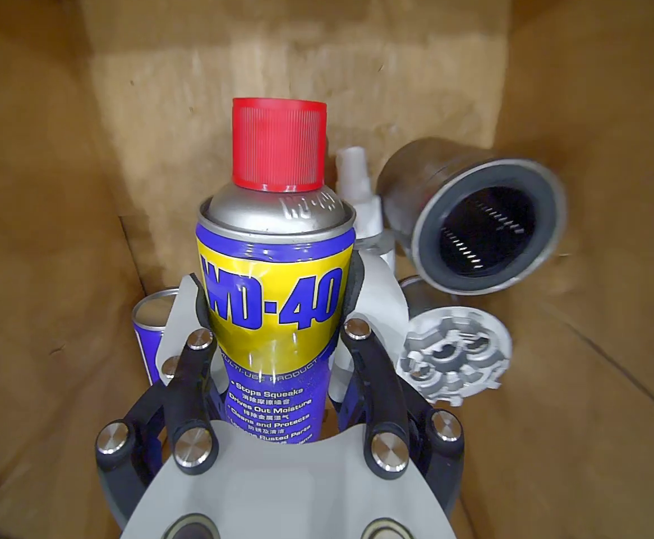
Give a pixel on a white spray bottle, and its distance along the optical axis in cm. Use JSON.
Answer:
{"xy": [358, 198], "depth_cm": 14.5}

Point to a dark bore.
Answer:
(480, 219)

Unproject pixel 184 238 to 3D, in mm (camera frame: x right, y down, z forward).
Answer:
(-94, -19, 166)

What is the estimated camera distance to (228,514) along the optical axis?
0.196ft

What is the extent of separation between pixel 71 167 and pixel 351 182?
0.483 feet

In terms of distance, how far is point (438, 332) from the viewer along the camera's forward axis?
136 mm

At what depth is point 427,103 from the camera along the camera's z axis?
0.137m

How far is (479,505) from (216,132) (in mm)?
257

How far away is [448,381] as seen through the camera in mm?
145

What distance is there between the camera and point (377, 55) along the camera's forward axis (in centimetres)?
12.6

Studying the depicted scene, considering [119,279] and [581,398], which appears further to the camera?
[119,279]

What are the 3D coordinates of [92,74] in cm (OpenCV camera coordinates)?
(-12.3, -10.3, 12.3)

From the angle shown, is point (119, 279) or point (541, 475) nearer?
point (541, 475)

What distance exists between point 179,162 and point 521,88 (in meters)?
0.177

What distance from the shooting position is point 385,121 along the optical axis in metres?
0.140

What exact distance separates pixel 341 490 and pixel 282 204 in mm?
81

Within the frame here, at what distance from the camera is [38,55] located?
104 mm

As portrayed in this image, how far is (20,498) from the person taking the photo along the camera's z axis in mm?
92

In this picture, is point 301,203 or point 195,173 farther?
point 195,173
